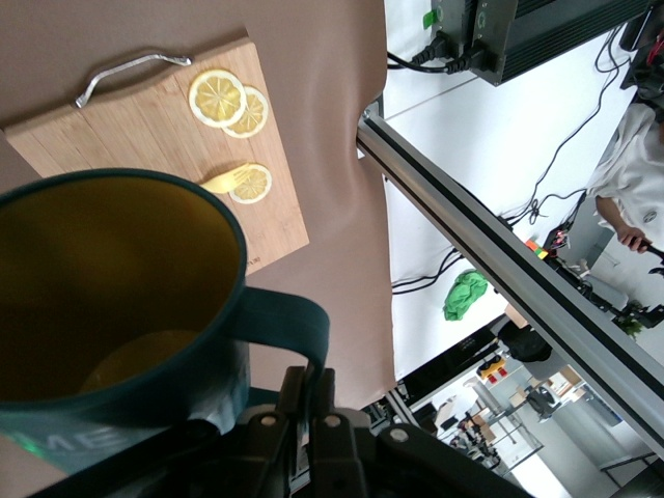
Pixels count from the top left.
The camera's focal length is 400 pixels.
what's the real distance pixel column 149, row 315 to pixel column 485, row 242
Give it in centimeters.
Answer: 33.1 centimetres
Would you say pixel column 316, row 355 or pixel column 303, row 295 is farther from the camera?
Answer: Pixel column 303, row 295
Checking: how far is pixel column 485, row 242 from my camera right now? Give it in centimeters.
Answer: 40.9 centimetres
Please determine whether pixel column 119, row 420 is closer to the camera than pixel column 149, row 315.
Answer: Yes
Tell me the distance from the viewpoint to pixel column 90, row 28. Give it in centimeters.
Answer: 33.7 centimetres
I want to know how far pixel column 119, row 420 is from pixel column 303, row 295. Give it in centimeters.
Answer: 68.4 centimetres
